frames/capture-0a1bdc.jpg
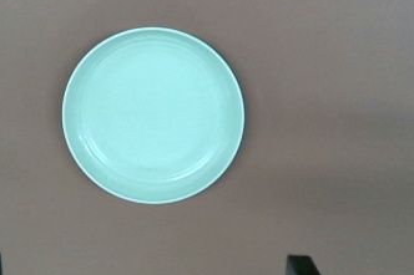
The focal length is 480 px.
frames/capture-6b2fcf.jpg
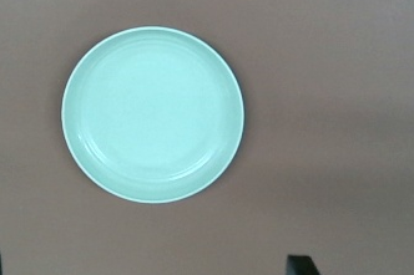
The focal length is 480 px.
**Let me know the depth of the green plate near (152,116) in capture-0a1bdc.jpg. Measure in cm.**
about 54.6 centimeters

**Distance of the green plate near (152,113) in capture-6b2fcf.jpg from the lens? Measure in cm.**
about 54.6 centimeters

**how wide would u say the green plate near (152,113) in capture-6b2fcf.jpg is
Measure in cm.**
about 19.9 centimeters

